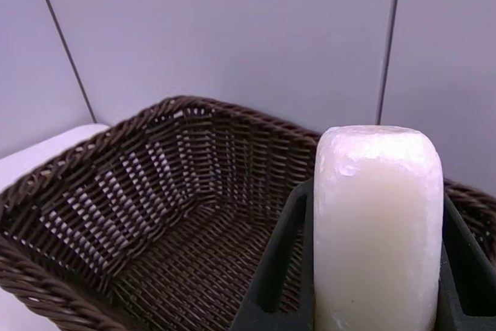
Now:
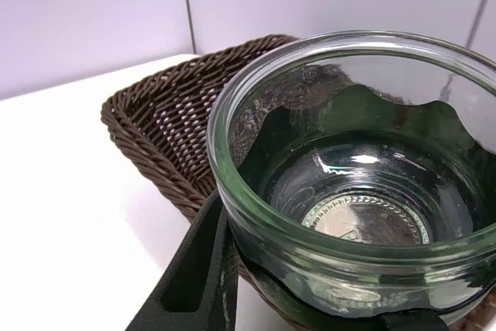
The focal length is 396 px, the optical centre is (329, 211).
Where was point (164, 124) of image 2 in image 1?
[56, 226]
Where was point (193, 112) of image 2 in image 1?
[91, 203]
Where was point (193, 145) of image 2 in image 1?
[100, 240]
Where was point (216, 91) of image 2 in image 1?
[115, 174]
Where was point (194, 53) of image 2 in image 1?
[94, 122]
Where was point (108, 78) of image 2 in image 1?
out of view
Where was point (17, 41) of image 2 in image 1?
out of view
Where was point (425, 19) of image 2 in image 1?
[330, 60]
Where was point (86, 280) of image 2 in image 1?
out of view
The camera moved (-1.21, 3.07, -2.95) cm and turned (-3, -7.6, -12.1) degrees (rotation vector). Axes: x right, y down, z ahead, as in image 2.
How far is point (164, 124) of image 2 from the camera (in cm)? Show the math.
In image 1: (56, 226)
Lens distortion: small
Corrected for the turn = (56, 226) rotated by (3, 7.6, 12.1) degrees = (131, 157)
Parallax in x = 131 - 164 = -33 px
Pixels from centre = 131 - 329 = -198 px
Depth = (focal length · move right - pixels from centre · move ahead) / parallax = (396 · (-1.21) - (-198) · (-2.95)) / (-33) = (-479.16 - 584.1) / (-33) = -1063.26 / (-33) = 32.2 cm
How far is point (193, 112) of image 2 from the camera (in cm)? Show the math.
In image 1: (91, 203)
Lens distortion: small
Corrected for the turn = (91, 203) rotated by (3, 7.6, 12.1) degrees = (165, 142)
Parallax in y = 142 - 112 = 30 px
Pixels from centre = 142 - 211 = -69 px
Depth = (focal length · move down - pixels from centre · move ahead) / parallax = (396 · 3.07 - (-69) · (-2.95)) / 30 = (1215.72 - 203.55) / 30 = 1012.17 / 30 = 33.7 cm
